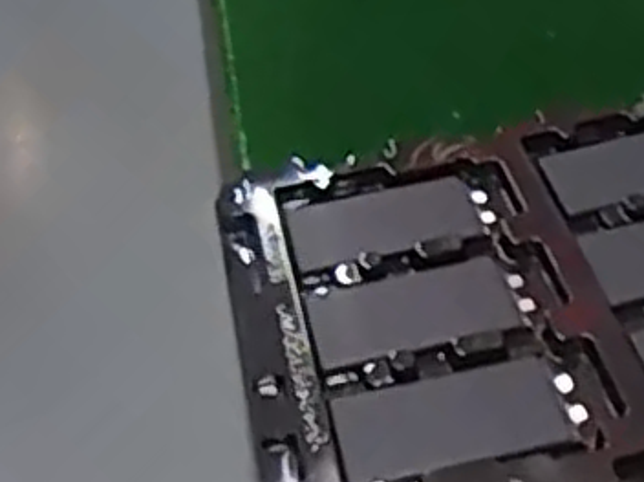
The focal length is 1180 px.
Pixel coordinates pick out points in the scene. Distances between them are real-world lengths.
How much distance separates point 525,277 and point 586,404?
0.224 ft

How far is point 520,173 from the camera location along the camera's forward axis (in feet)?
1.768

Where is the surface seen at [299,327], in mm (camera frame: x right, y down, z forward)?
(-9, 34, 476)

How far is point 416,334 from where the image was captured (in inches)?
18.75

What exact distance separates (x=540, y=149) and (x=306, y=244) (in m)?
0.119

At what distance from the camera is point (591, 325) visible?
46.6 centimetres

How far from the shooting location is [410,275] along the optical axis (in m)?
0.504

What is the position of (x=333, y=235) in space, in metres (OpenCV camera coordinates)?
(0.005, -0.003, 0.534)

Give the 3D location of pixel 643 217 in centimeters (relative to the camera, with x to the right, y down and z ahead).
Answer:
(14.0, -1.0, 51.1)

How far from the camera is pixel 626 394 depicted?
0.437 m

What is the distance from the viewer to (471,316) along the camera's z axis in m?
0.480

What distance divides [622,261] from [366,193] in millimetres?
123

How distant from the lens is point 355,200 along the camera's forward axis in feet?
1.791

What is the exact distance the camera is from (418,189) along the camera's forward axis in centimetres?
54.3

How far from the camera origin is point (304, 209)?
21.61 inches

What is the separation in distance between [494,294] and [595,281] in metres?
0.041

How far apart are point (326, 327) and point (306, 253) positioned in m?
0.042

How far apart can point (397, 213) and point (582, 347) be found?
112 millimetres
